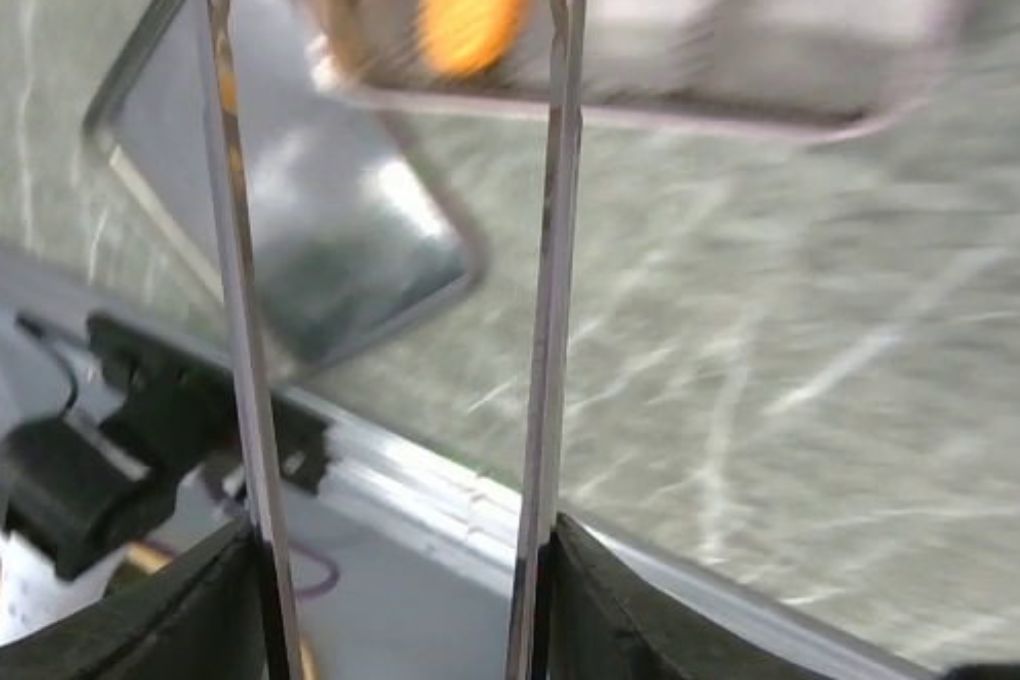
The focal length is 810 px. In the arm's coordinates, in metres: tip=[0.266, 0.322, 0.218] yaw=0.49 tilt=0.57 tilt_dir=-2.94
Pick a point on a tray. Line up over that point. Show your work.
Tray: at (743, 38)
Going straight down, the gripper lands at: (728, 153)
Gap right in the image ≈ 0.000 m
Gap up in the image ≈ 0.041 m
Image right, in the arm's axes = (cos(yaw), sin(yaw)) = (cos(0.49), sin(0.49)) = (0.882, 0.471)
Image up, in the arm's axes = (-sin(yaw), cos(yaw)) = (-0.471, 0.882)
Move = gap right · image right + gap up · image up = 0.000 · (0.882, 0.471) + 0.041 · (-0.471, 0.882) = (-0.019, 0.036) m
Goal = tip + move = (0.266, 0.322) + (-0.019, 0.036) = (0.247, 0.358) m
Distance to move = √((-0.019)² + 0.036²) = 0.041 m
Lined up before the move (within 0.02 m)? 0.041 ≥ 0.02, so no
